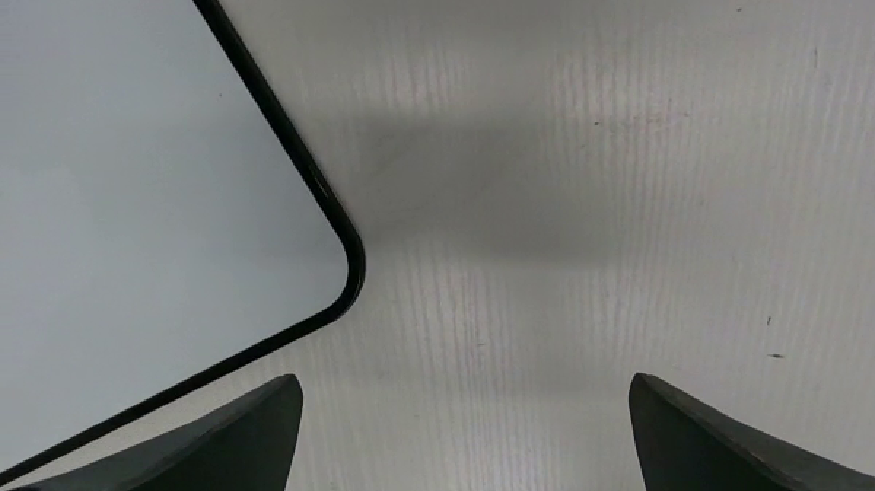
Q1. How far is the glossy whiteboard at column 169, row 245 from where the fingertips are?
A1. approx. 131 mm

